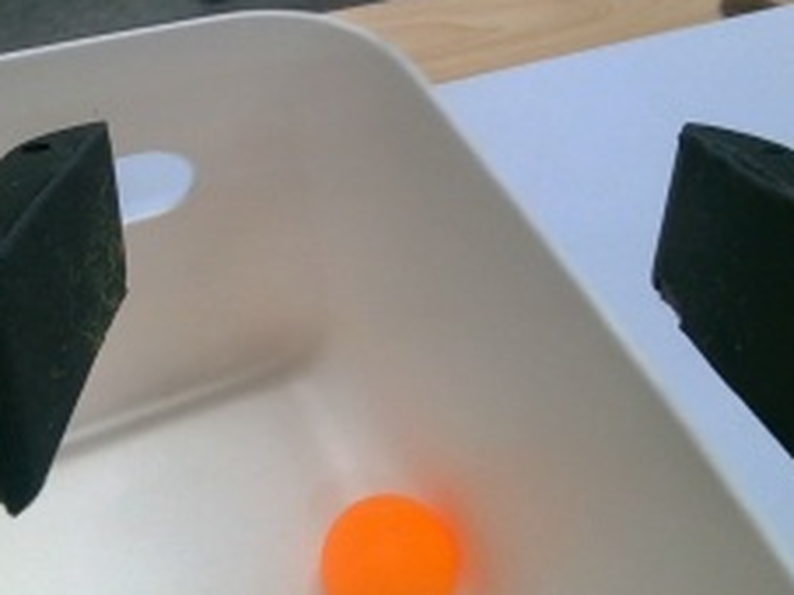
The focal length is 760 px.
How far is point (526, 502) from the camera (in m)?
0.183
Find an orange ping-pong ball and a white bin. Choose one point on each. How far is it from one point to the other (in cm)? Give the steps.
Orange ping-pong ball: pixel (390, 558), depth ≈ 23.2 cm
White bin: pixel (362, 344), depth ≈ 24.9 cm
Difference in the image plane ≈ 6.4 cm
Depth difference = 24.9 - 23.2 = 1.7 cm
Straight-line distance = √(difference in the image plane² + depth difference²) = √(6.4² + 1.7²) = 6.6 cm
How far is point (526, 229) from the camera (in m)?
0.148
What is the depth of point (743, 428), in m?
0.285
